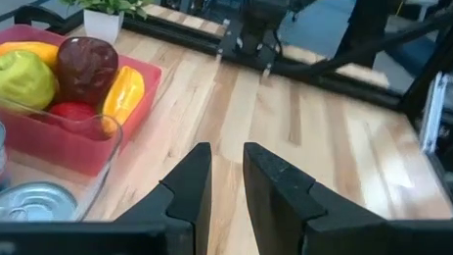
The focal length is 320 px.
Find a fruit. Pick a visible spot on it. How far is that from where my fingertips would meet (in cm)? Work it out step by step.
Where the fingertips would meet: pixel (231, 156), depth ≈ 11.0 cm
Fruit: pixel (16, 76), depth ≈ 34.0 cm
Ahead = object depth - fingertip depth = 34.0 - 11.0 = 23.0 cm
Right of the fingertips ≈ -21.0 cm
Down from the fingertips ≈ -4.4 cm
Straight-line distance = √(ahead² + right² + down²) = √(23.0² + (-21.0)² + (-4.4)²) = 31.5 cm
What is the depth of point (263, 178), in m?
0.08
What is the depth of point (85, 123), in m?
0.35
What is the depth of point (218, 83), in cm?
61.4
